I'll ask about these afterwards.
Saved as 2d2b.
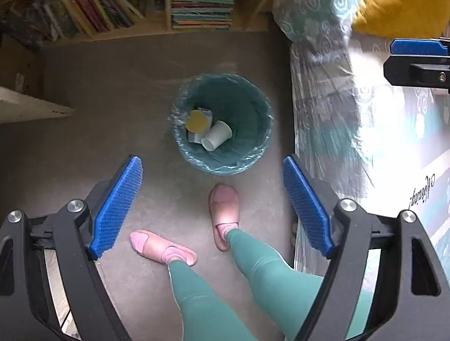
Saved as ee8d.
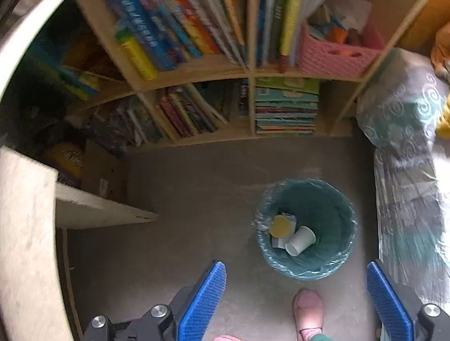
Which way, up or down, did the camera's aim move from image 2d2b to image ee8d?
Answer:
up
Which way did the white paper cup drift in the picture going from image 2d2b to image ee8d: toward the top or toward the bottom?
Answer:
toward the bottom
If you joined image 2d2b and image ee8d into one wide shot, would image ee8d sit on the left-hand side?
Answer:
yes
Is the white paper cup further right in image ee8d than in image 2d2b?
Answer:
yes
